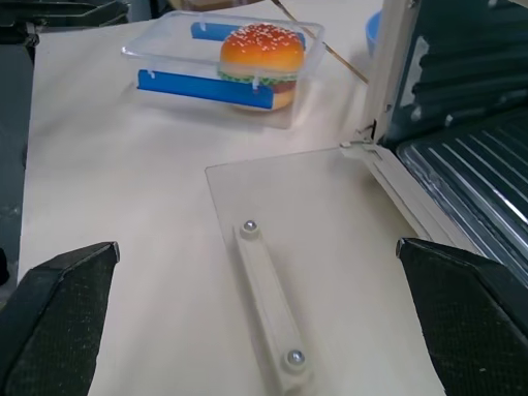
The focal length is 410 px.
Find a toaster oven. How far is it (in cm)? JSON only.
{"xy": [469, 130], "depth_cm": 33.7}
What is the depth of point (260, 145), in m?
0.406
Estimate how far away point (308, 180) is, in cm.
37.1
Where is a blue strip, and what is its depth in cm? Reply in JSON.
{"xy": [233, 92], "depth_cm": 38.9}
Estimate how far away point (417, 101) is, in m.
0.321
